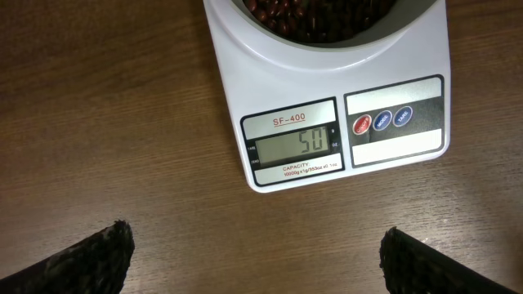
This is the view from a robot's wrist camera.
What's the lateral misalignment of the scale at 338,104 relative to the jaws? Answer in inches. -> It comes to 2.1 in to the right.
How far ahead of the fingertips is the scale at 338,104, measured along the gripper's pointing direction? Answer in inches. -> Around 4.3 in to go.
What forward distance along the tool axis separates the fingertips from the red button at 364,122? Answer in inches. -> The red button at 364,122 is 4.2 in ahead.
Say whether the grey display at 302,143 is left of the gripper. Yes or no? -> No.
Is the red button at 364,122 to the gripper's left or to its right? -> That's right.
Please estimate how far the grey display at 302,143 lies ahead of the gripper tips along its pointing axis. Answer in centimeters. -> Around 10.4 cm forward.
